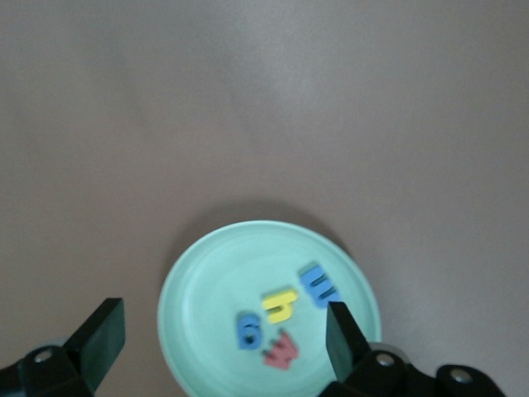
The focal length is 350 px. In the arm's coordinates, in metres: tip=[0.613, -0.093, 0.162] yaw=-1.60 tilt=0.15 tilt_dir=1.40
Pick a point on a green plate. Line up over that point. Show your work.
Green plate: at (249, 261)
Going straight down, the gripper lands at: (262, 243)
Offset right in the image ~ -0.012 m
Offset up in the image ~ -0.018 m
Image right, in the arm's axes = (cos(yaw), sin(yaw)) = (cos(-1.60), sin(-1.60)) = (-0.029, -1.000)
Image up, in the arm's axes = (-sin(yaw), cos(yaw)) = (1.000, -0.029)
Move = offset right * image right + offset up * image up = -0.012 * (-0.029, -1.000) + (-0.018) * (1.000, -0.029) = (-0.018, 0.013) m
Target = tip + move = (0.613, -0.093) + (-0.018, 0.013) = (0.595, -0.080) m
Distance to move = sqrt((-0.018)**2 + 0.013**2) = 0.022 m
Lined up already (within 0.02 m)? 0.022 >= 0.02, so no
